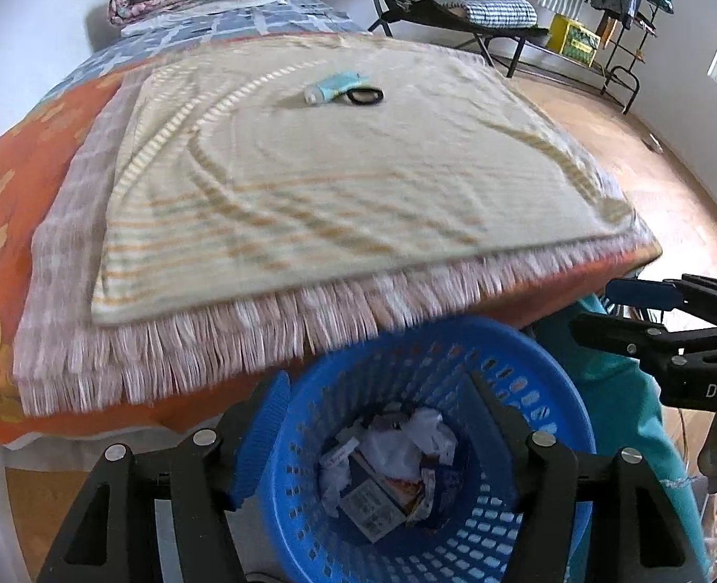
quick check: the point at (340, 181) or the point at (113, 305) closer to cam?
point at (113, 305)
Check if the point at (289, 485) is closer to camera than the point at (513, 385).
Yes.
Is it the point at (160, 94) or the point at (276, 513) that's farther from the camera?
point at (160, 94)
